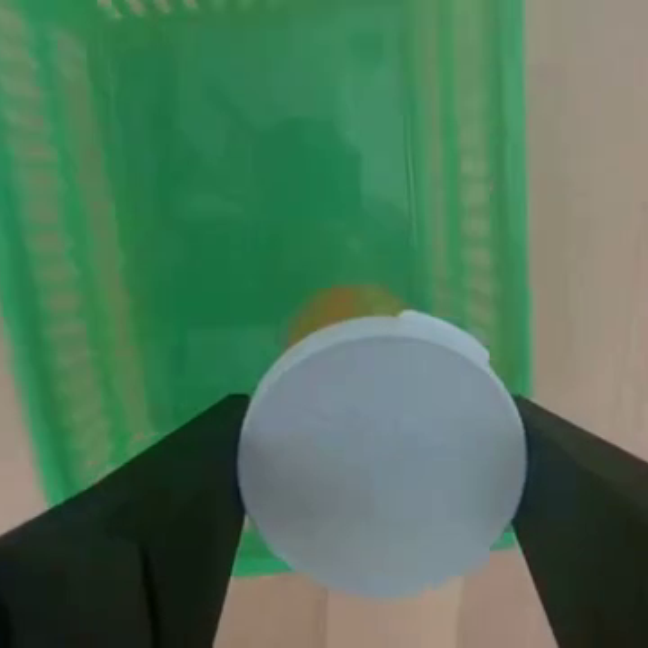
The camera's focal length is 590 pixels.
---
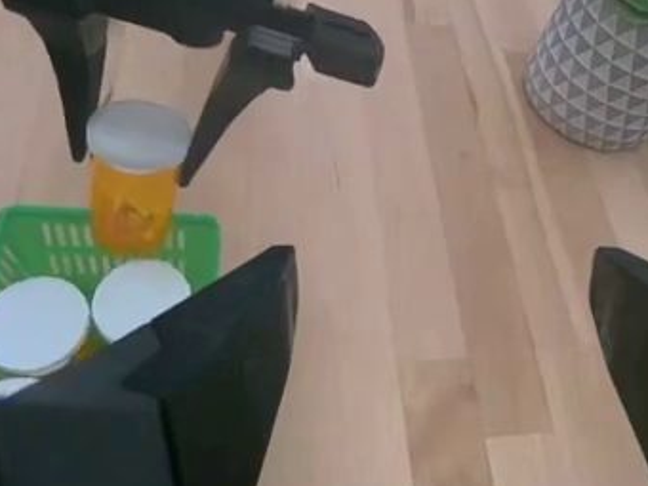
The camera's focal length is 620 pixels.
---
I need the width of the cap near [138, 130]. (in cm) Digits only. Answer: 4.3
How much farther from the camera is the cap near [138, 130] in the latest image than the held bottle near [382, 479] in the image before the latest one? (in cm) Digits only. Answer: 19.1
